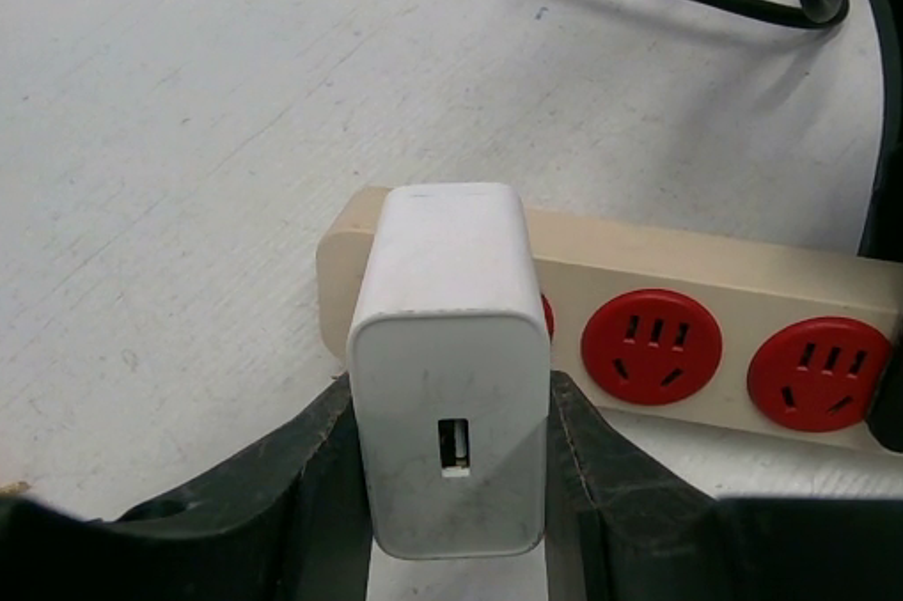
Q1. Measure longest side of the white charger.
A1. 7.3 centimeters

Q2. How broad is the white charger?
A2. 3.1 centimeters

